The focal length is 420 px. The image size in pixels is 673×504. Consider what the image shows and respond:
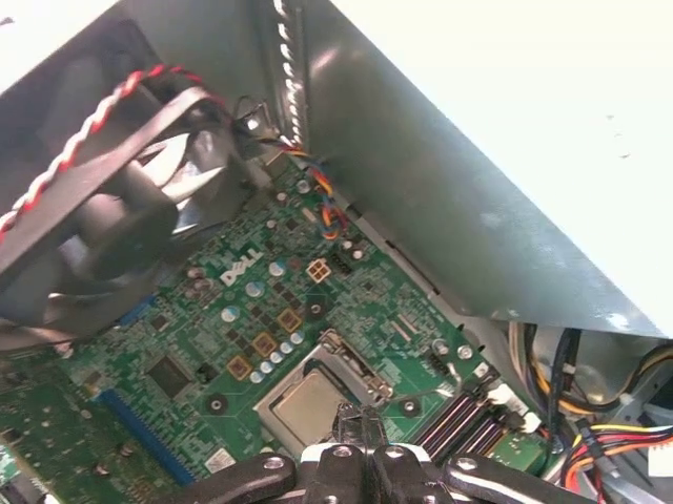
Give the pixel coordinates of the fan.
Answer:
(106,221)

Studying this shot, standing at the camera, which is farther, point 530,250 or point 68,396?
point 68,396

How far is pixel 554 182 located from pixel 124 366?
0.747ft

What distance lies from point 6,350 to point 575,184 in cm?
17.2

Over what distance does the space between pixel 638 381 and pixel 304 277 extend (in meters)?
0.201

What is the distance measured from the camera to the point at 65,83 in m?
0.090

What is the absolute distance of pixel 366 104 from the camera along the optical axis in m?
0.134

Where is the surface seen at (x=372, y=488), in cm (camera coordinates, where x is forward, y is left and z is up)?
(10.6, -0.9, -6.0)

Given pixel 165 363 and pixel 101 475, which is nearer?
pixel 101 475

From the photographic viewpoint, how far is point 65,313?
15.5cm

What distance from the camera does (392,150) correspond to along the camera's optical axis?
0.146 metres

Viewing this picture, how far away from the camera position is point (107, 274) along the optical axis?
0.452ft

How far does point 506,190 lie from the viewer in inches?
4.22

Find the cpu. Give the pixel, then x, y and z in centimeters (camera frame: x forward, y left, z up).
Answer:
(306, 403), at (22.5, 1.7, -8.0)

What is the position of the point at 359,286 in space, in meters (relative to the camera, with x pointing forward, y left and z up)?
(0.240, -0.013, -0.017)

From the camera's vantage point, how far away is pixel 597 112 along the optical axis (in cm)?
10.3

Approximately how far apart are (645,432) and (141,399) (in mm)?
257

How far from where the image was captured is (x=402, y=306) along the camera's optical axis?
0.240m
